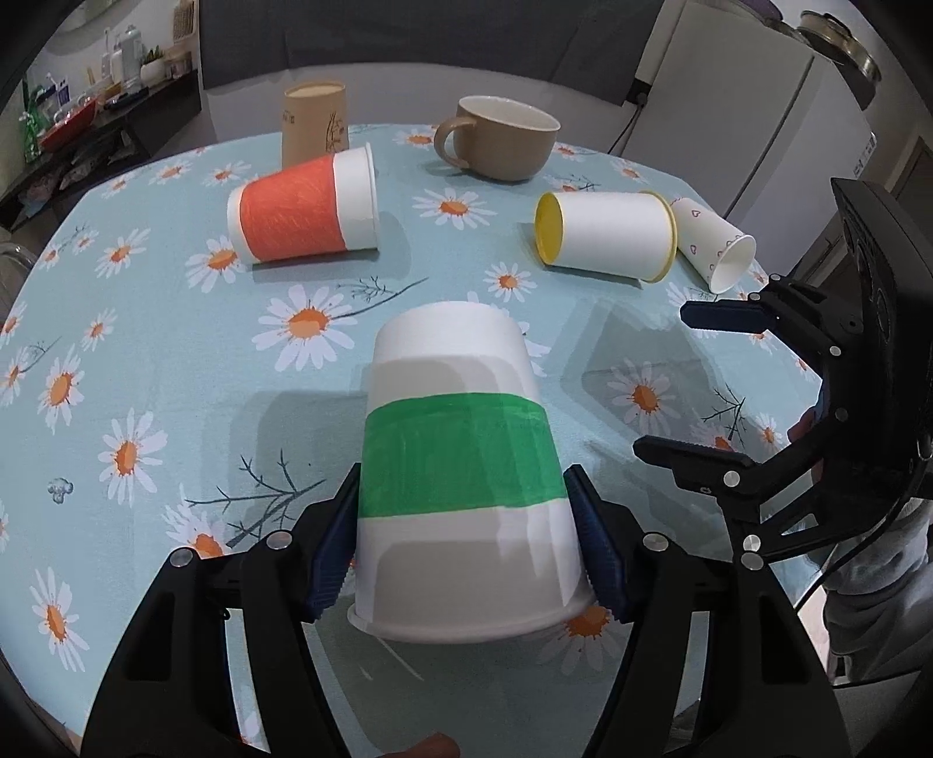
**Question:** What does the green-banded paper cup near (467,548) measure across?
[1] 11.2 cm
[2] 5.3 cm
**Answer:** 2

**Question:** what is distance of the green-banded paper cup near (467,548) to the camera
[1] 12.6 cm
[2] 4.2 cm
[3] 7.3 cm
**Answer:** 3

